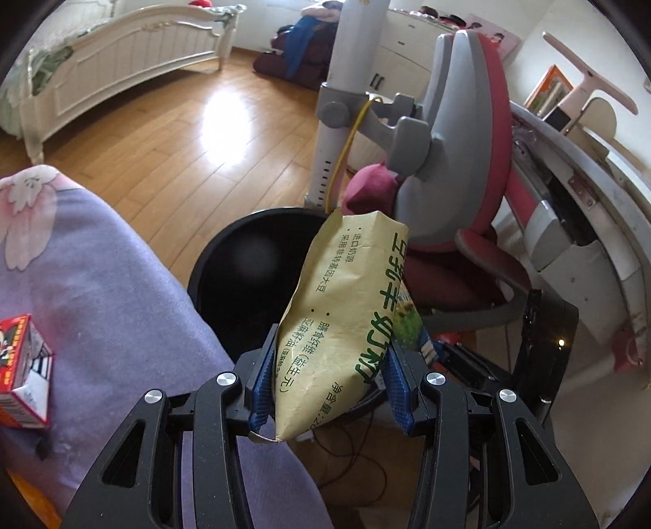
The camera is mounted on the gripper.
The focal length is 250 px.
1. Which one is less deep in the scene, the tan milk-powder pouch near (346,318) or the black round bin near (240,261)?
The tan milk-powder pouch.
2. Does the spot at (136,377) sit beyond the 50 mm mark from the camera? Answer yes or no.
Yes.
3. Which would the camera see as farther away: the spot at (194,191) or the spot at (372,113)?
The spot at (194,191).
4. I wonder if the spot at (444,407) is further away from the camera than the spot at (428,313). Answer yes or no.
No.
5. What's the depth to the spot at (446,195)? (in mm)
About 315 mm.
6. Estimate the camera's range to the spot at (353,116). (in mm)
About 363 mm.
